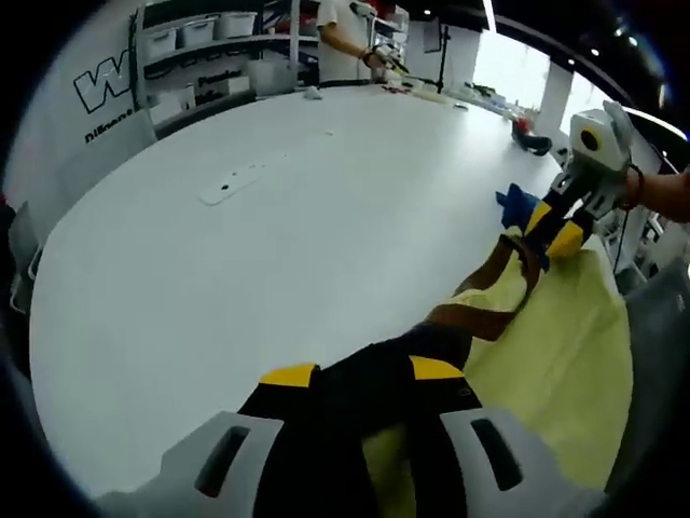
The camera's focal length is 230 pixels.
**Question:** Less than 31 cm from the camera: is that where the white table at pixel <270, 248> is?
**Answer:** Yep

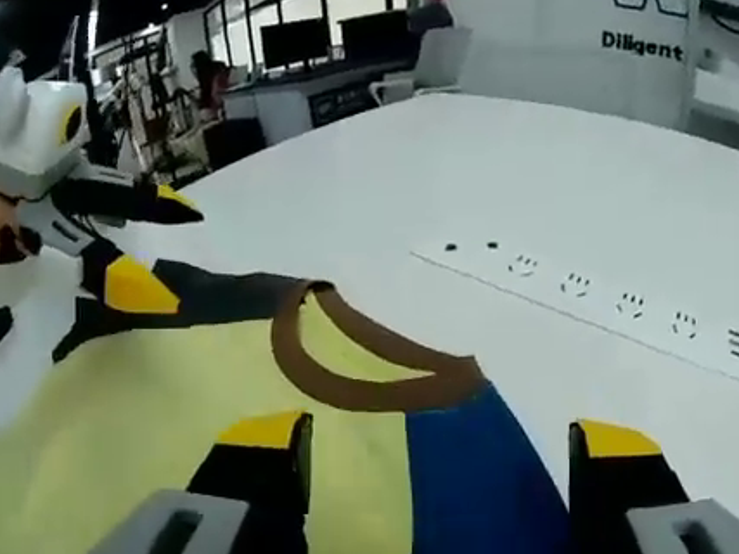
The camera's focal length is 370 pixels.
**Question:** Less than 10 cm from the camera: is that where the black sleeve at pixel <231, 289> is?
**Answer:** Nope

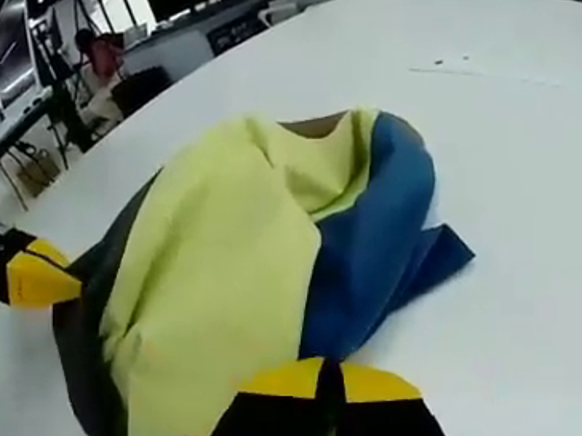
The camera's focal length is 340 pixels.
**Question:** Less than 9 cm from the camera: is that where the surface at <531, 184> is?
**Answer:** Nope

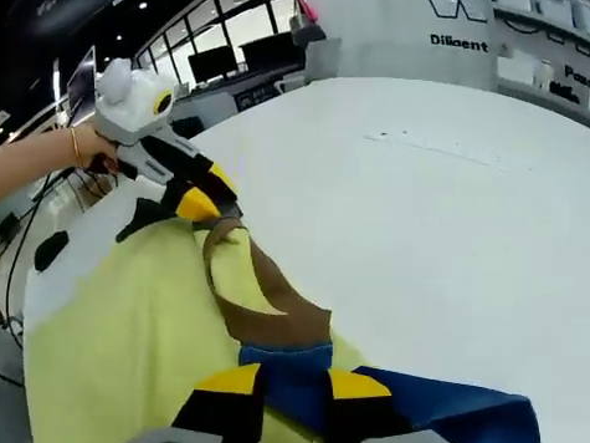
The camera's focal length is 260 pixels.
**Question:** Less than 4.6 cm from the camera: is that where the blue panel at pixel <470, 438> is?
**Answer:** Nope

